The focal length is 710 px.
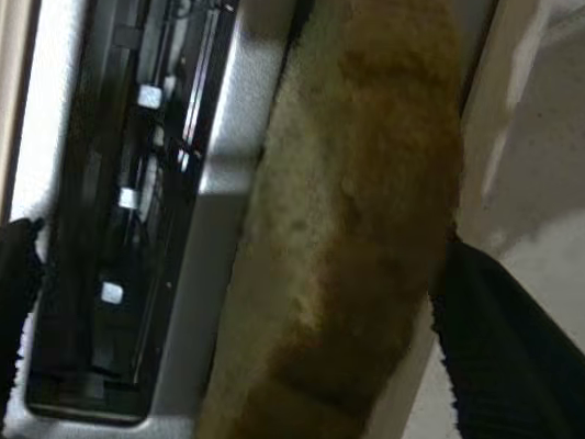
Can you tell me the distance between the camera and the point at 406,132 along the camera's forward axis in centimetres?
9.6

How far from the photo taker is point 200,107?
149 mm

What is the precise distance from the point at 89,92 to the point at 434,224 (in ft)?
0.262

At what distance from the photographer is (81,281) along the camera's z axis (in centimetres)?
15.2

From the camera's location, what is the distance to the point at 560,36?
35.2 centimetres

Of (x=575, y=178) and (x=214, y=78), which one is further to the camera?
(x=575, y=178)

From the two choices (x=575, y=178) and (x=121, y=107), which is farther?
(x=575, y=178)

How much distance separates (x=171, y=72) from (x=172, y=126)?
0.011m

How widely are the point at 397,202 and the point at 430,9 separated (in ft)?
0.115

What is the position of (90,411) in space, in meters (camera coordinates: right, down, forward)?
(-0.048, 0.045, 0.160)

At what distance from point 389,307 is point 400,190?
15mm

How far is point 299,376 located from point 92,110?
0.078m

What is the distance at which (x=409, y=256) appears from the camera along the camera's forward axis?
95 millimetres

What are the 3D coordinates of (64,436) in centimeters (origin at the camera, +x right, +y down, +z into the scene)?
(-5.4, 5.2, 15.9)

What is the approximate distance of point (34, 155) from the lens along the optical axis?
14.2cm

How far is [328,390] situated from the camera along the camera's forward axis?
0.318ft

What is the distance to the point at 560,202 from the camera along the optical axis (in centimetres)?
37.9

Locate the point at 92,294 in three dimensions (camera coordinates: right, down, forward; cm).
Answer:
(-4.5, 1.7, 15.3)

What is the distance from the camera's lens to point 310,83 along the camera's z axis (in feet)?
0.400
